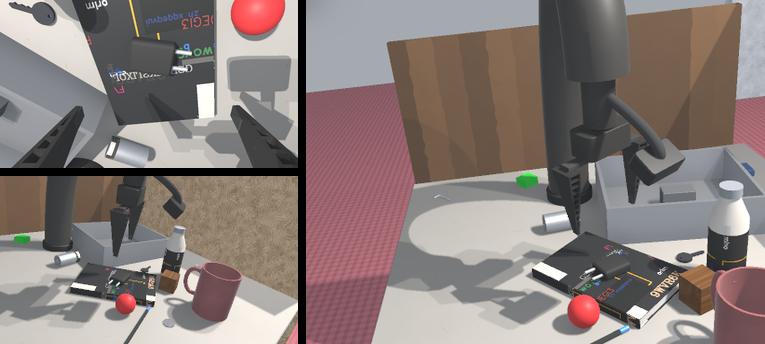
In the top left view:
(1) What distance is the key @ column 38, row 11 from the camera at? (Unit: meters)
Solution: roughly 0.209 meters
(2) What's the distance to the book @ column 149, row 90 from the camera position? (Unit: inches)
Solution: roughly 9.4 inches
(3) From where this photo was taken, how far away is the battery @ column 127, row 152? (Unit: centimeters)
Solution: roughly 29.1 centimeters
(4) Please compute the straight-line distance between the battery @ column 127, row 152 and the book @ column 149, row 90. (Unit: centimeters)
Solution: roughly 11.2 centimeters
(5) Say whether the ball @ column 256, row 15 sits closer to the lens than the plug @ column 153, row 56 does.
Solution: yes
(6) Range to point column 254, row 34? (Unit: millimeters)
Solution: roughly 176 millimeters
